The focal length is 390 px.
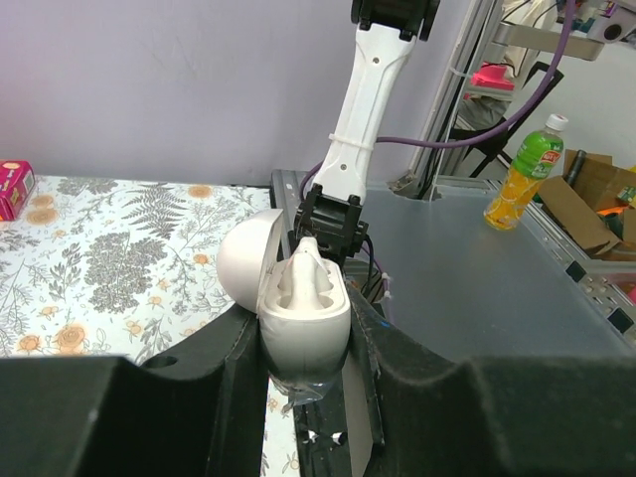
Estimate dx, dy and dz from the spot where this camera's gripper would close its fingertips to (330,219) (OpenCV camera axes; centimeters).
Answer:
(2.5, -4.4, 30.2)

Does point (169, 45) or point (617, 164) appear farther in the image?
point (617, 164)

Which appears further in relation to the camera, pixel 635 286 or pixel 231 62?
pixel 635 286

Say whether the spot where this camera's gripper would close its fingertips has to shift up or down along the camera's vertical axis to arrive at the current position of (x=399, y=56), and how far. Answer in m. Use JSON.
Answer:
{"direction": "up", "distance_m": 0.214}

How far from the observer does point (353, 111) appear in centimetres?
42.7

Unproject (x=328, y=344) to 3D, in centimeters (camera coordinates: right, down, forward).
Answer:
(0.4, 2.5, 9.5)

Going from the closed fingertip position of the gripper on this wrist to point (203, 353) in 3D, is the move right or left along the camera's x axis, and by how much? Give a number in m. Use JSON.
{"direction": "left", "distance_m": 0.021}

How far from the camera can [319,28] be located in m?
0.613

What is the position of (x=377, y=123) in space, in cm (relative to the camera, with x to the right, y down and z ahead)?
(7.4, -13.0, 42.9)

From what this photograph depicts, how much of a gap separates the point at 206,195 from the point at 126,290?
0.793 feet

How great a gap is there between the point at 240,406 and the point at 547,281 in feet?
2.335

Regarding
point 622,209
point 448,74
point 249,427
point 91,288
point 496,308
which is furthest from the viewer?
point 622,209

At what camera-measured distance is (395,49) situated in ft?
1.337

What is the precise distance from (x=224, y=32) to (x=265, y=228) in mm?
594

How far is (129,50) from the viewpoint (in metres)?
0.590

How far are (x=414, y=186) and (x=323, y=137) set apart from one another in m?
0.215

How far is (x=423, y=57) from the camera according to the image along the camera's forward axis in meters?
0.666

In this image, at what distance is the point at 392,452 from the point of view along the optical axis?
2.52 inches

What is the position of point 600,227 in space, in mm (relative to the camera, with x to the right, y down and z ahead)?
(1286, -66, 1704)

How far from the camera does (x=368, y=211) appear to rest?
732mm

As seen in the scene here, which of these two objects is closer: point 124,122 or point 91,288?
point 91,288

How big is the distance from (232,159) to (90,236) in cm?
28.5

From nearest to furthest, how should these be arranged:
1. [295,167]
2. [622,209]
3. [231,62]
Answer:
[231,62], [295,167], [622,209]

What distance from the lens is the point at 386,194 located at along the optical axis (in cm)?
78.9

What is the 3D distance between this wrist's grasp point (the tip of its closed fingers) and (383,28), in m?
0.362

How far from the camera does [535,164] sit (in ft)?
2.158

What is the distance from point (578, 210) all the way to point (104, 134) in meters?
2.033
